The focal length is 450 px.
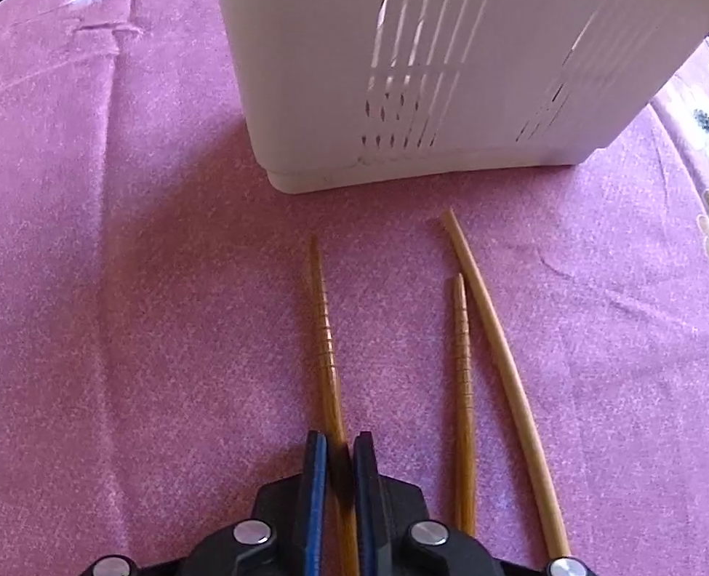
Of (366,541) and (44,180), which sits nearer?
(366,541)

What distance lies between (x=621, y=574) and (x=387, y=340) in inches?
4.81

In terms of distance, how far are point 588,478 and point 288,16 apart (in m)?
0.156

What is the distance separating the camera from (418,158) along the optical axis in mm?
141

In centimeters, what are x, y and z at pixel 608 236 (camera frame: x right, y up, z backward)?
(10.0, 2.3, -15.7)

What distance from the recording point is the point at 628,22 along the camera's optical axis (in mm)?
84

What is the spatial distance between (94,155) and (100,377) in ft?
0.296

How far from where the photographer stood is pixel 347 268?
143 millimetres

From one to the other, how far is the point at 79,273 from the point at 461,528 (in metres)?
0.152

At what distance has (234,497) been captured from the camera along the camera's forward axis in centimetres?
11.8

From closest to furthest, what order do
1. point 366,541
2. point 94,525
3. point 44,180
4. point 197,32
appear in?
point 366,541 → point 94,525 → point 44,180 → point 197,32

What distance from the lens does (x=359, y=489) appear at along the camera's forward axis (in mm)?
91

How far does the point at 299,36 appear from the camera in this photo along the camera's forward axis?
0.082 metres

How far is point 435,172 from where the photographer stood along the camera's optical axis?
15.3 cm

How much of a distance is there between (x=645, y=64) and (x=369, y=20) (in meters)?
0.086

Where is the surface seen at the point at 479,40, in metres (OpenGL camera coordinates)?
(0.029, 0.059, -0.091)

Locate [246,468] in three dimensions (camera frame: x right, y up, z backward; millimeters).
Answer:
(-32, -52, -121)

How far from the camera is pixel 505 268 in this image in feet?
0.484

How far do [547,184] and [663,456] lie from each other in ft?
0.372

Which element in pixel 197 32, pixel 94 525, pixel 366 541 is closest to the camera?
pixel 366 541

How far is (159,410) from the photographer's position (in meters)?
0.124

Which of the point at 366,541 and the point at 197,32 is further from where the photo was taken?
the point at 197,32

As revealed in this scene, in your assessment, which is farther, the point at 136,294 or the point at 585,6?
the point at 136,294
